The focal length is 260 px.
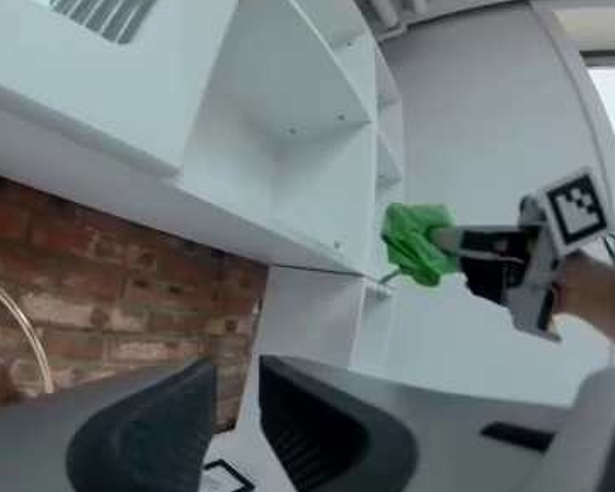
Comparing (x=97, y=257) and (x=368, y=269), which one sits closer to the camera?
(x=97, y=257)

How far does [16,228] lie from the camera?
224 mm

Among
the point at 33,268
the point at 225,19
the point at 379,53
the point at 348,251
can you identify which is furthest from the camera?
the point at 379,53

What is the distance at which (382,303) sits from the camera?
736 millimetres

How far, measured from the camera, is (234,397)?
0.647 m

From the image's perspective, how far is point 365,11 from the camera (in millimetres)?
1064

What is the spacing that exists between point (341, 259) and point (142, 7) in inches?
14.89

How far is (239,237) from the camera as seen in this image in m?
0.327

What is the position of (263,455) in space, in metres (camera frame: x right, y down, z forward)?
(-0.076, 0.492, 0.511)

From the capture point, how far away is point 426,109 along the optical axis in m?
1.151

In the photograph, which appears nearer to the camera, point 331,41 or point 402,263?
point 402,263

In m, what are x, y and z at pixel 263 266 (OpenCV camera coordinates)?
(-0.121, 0.058, 0.708)

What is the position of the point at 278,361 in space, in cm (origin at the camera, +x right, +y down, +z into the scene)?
(-1.0, 4.7, 9.9)

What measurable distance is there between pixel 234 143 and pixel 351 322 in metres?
0.437

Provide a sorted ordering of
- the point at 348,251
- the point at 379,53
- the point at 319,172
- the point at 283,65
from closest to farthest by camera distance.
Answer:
the point at 283,65 < the point at 348,251 < the point at 319,172 < the point at 379,53

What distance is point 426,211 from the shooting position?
0.306 m

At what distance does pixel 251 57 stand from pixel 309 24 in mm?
121

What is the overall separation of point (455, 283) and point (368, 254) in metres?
0.649

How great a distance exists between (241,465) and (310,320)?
418 millimetres

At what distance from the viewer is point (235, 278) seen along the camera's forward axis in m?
0.623

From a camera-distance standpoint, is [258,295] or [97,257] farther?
[258,295]

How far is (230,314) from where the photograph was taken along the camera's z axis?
2.026ft

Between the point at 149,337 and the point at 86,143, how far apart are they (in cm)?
45.2
